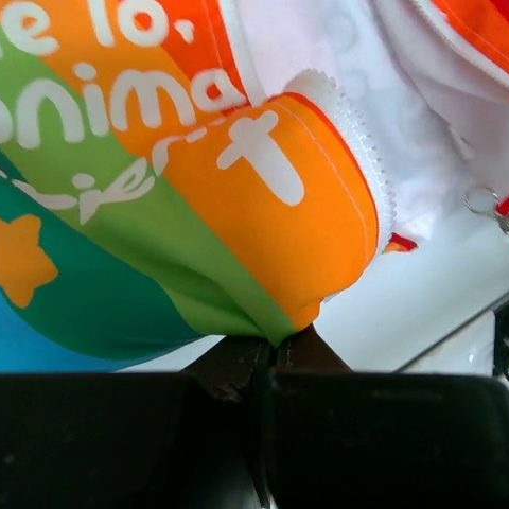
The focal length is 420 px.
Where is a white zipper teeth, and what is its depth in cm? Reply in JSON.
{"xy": [432, 15], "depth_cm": 23.7}
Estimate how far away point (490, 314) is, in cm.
46.2
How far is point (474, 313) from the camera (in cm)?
45.0
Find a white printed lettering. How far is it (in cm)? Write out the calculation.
Pixel: (24, 15)
Endpoints: (9, 39), (50, 19)
Apparent span = √((50 − 9)² + (39 − 19)²) = 46 px
Real span ≈ 1.7 cm
Depth = focal length × real span ÷ apparent span = 420 × 1.7 ÷ 46 = 15.5 cm
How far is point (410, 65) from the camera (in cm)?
27.8
